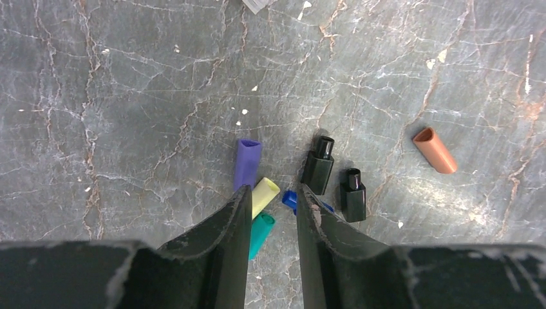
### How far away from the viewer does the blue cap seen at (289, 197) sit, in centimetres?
around 16.5 cm

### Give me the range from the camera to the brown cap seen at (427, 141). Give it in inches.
around 6.2 in

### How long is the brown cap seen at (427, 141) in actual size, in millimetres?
around 31 mm

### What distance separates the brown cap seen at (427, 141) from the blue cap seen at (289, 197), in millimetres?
around 85 mm

